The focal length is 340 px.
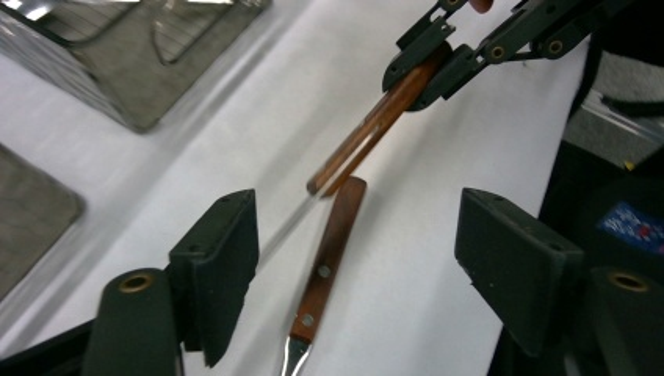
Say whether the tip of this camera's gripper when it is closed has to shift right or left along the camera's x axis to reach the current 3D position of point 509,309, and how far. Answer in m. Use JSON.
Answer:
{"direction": "right", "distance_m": 0.032}

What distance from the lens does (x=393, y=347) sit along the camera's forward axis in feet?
0.612

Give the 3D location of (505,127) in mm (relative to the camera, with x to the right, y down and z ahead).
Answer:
(129, -45, 251)

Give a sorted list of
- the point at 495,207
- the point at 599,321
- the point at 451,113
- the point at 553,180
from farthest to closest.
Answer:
1. the point at 553,180
2. the point at 451,113
3. the point at 495,207
4. the point at 599,321

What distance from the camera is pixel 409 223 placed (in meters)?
0.214

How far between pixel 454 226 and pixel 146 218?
0.614 feet

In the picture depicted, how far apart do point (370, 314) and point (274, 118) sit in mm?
138

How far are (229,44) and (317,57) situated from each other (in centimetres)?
6.3

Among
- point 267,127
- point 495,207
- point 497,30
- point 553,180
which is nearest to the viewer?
point 495,207

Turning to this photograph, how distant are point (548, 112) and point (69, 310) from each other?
33.9 centimetres

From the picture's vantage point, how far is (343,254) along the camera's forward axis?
197 millimetres

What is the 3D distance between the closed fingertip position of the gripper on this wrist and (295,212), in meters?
0.100

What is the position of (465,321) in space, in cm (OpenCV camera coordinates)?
(7.8, 7.8, 19.7)

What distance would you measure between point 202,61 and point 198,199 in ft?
0.306

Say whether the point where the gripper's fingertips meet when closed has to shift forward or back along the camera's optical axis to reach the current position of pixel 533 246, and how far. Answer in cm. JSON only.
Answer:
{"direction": "back", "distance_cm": 4.4}

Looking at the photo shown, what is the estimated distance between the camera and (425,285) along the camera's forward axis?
0.201 metres

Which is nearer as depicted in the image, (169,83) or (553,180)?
(169,83)

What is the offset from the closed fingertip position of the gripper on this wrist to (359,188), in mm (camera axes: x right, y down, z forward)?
(7, -7, 96)

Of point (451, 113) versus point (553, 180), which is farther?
point (553, 180)

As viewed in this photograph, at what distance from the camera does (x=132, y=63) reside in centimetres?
17.2

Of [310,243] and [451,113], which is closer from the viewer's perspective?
[310,243]

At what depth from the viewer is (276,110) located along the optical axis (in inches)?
9.14

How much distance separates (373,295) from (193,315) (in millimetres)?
143

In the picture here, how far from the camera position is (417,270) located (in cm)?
20.4

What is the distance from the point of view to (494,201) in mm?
89

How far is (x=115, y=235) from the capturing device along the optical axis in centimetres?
18.9

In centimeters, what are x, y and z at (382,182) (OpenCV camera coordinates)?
(3.3, -0.4, 22.2)
